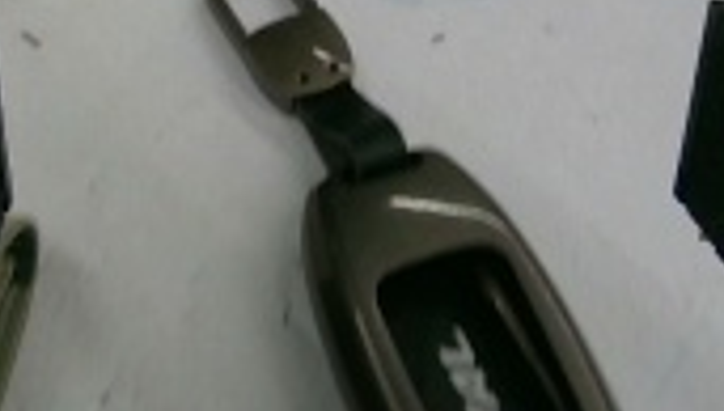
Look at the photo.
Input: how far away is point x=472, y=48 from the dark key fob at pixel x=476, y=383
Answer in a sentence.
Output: The direct distance between the dark key fob at pixel x=476, y=383 and point x=472, y=48 works out to 3.3 in.
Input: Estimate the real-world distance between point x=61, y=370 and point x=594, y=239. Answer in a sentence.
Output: The actual distance between point x=61, y=370 and point x=594, y=239 is close to 4.1 in.
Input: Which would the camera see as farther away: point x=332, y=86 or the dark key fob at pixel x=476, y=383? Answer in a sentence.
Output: Checking point x=332, y=86 against the dark key fob at pixel x=476, y=383, the farther from the camera turns out to be point x=332, y=86.
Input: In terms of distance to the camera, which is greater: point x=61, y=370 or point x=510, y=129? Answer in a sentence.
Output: Checking point x=61, y=370 against point x=510, y=129, the farther from the camera turns out to be point x=510, y=129.
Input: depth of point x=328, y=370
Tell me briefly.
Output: Point x=328, y=370 lies at roughly 6.5 in from the camera.
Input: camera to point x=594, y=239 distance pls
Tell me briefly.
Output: The scene depth at point x=594, y=239 is 7.4 in.
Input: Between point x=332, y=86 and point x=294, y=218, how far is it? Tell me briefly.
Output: As the crow flies, point x=294, y=218 to point x=332, y=86 is 1.1 in.
